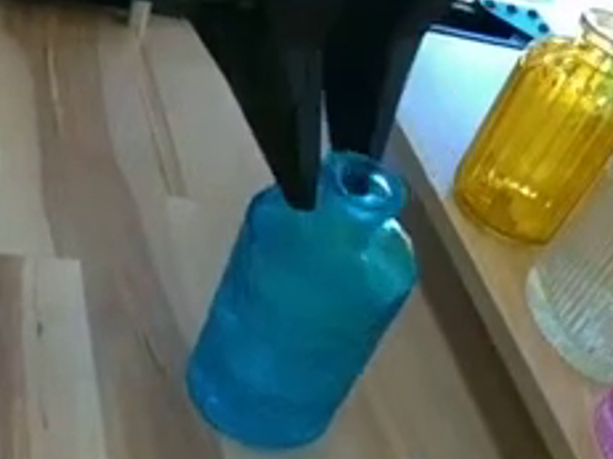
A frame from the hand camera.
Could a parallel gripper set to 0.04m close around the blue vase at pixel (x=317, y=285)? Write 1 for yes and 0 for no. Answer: 0
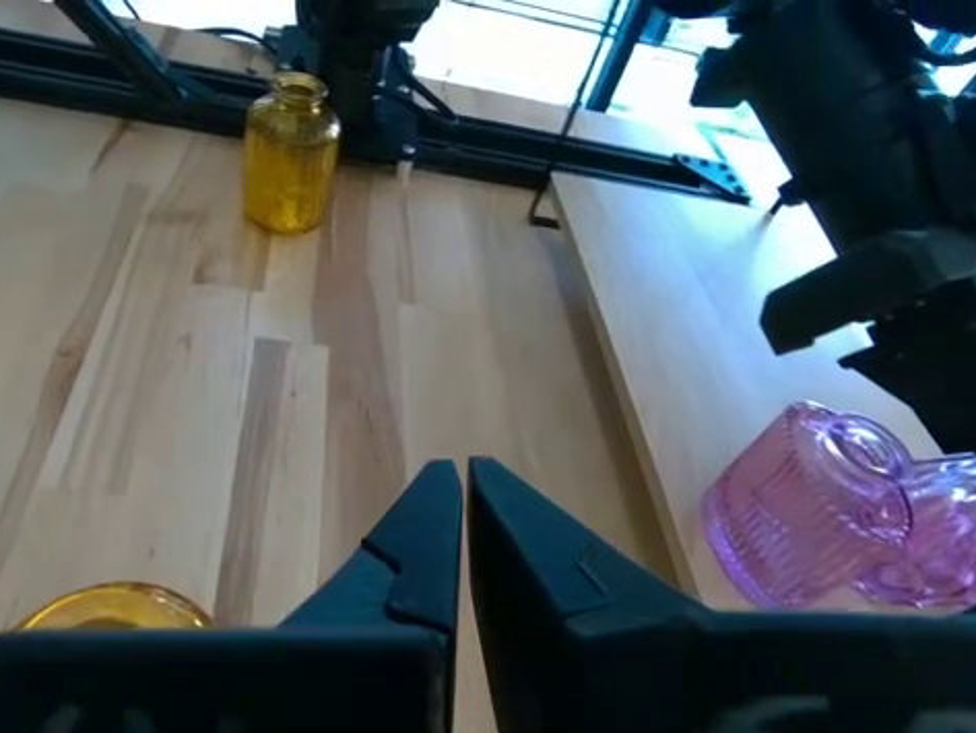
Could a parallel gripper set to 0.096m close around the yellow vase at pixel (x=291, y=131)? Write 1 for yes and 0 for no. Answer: 1
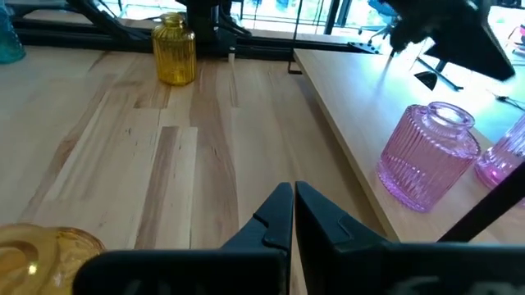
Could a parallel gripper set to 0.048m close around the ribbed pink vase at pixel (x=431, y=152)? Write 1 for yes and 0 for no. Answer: 0
